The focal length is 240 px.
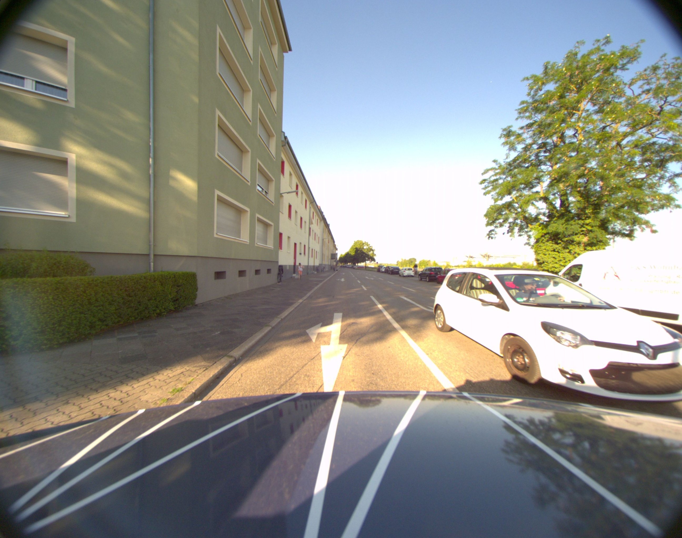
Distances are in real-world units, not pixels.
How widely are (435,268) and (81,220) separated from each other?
83.7 feet

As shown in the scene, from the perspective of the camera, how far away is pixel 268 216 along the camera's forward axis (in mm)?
14644

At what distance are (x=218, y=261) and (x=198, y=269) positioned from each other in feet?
4.00

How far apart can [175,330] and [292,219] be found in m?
17.9

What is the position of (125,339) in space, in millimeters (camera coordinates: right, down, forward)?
(-4395, 1366, 4864)

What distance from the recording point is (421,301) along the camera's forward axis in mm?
11299

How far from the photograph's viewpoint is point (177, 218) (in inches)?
289

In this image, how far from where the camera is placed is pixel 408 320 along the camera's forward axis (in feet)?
23.5

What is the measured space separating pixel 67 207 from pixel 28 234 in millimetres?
960

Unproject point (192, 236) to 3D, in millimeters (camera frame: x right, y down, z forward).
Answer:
(-4717, -1109, 7525)

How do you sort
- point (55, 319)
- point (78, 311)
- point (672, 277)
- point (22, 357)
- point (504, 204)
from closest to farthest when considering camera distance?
point (22, 357)
point (55, 319)
point (78, 311)
point (672, 277)
point (504, 204)

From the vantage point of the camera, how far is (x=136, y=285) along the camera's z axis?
5.36 metres

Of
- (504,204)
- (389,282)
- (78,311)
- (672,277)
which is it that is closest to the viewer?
(78,311)

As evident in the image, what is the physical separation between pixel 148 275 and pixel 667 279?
14.2m

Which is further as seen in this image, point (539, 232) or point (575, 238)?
point (539, 232)

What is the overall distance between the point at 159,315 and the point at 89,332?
181 cm

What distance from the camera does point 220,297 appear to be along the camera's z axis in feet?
30.7

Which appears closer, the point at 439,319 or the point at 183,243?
the point at 439,319

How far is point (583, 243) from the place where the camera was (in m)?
16.2

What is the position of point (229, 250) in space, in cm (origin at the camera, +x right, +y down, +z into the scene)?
(-466, -86, 992)

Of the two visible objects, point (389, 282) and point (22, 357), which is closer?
point (22, 357)

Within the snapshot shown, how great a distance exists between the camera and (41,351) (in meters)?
3.67

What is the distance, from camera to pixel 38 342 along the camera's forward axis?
11.7 ft
